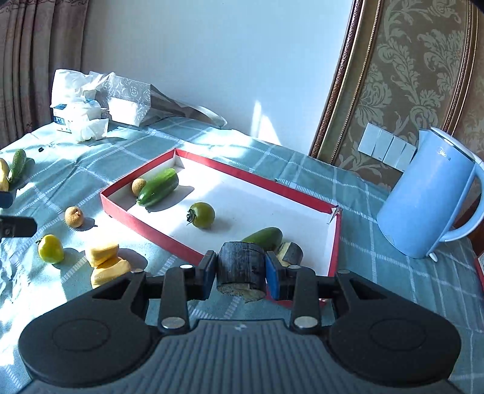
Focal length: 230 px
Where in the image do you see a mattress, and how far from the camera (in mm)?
I can't answer that: there isn't a mattress in the photo.

is there a small brown fruit here
(Y/N)
Y

Locate a cucumber and estimate the distance from the camera (mm).
[158, 186], 310 millimeters

Find a brown round fruit and give the pixel.
[73, 215]

Find a dark eggplant chunk and give the pixel.
[241, 268]

